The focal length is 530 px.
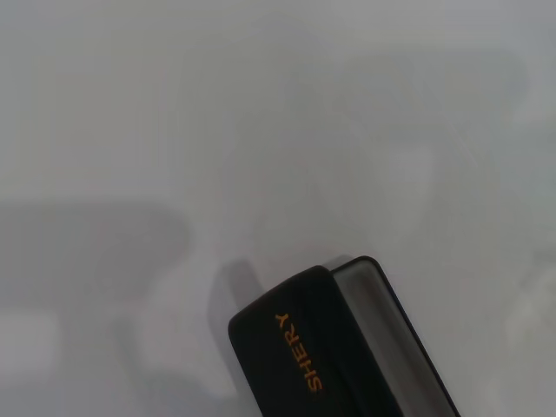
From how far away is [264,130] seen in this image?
0.936 ft

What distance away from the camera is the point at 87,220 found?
10.39 inches

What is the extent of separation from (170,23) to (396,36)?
129 millimetres

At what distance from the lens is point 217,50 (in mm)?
296

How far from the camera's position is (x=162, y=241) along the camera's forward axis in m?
0.26

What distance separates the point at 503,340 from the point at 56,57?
274 millimetres

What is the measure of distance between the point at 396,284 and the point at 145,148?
0.482ft

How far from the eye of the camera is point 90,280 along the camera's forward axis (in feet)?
0.84

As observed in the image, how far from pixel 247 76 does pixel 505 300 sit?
0.18m

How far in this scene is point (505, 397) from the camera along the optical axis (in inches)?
10.16

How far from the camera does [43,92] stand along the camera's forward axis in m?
0.28

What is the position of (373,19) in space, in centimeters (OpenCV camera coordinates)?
(5.9, -11.1, 30.8)

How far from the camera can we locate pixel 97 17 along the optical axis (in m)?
0.30

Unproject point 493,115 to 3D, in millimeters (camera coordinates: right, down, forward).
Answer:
(124, -53, 299)

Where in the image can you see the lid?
[304,356]
